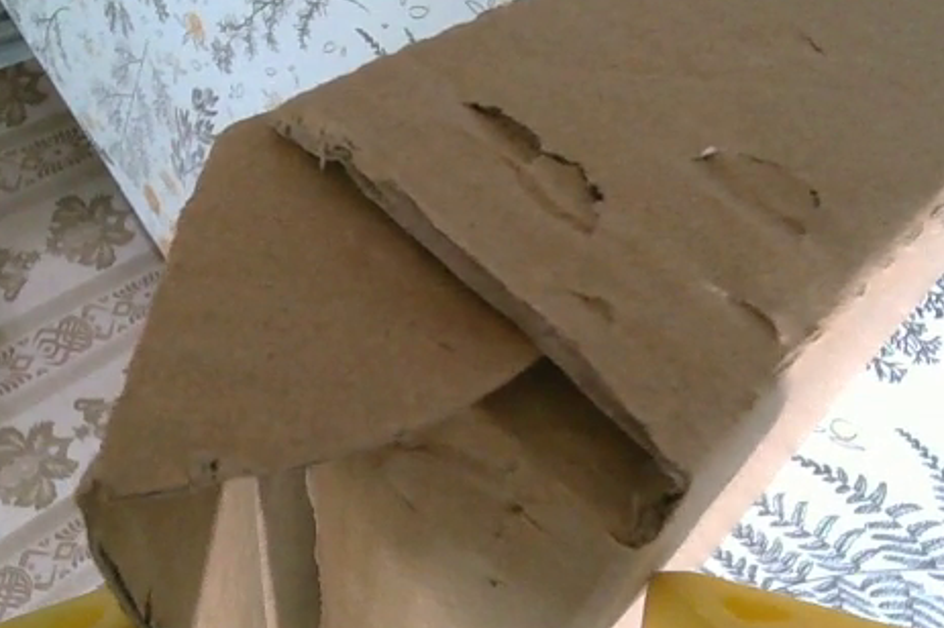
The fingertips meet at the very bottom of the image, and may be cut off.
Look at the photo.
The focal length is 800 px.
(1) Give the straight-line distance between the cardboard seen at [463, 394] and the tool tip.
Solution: Around 0.038 m to the cardboard seen at [463, 394].
